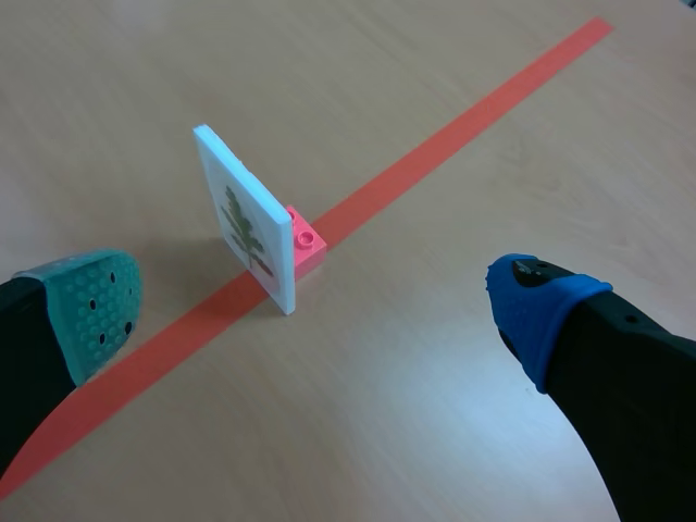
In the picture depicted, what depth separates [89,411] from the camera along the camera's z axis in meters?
0.20

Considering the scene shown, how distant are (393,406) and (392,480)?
34 millimetres

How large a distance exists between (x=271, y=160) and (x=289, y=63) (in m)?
0.09

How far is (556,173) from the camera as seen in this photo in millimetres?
295

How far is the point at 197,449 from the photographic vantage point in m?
0.20

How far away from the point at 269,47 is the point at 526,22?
22.6 cm

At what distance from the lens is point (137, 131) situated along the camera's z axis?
0.27m

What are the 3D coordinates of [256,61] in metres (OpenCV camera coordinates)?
(-0.073, -0.146, 0.312)

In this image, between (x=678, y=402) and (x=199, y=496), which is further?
(x=199, y=496)

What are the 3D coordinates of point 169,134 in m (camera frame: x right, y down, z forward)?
(-0.121, -0.081, 0.275)

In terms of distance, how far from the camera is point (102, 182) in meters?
0.26

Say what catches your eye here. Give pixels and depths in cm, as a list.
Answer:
- small red brick [306,243]: 22.7 cm

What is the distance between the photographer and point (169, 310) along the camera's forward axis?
0.23 m

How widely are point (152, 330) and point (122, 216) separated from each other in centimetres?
7.3

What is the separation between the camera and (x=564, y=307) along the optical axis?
84mm

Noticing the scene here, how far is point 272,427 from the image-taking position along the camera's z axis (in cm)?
20.6

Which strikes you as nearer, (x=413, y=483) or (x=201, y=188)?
(x=413, y=483)
